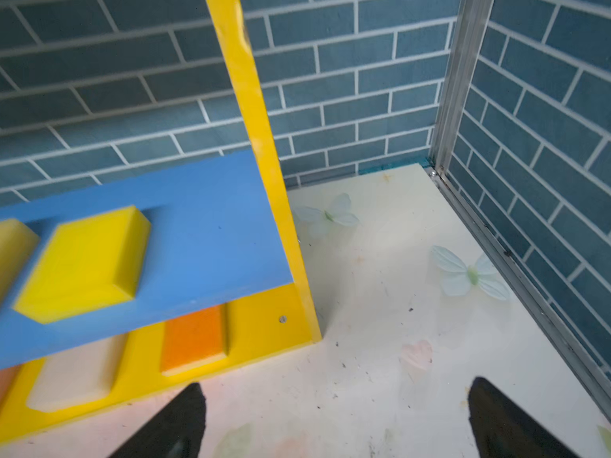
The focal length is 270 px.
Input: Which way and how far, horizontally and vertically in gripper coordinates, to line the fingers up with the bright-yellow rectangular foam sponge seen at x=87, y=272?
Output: left: 18.8 cm; down: 2.5 cm
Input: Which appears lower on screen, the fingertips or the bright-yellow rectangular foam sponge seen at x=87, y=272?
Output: the fingertips
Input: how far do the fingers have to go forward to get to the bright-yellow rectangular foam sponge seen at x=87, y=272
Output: 11.5 cm
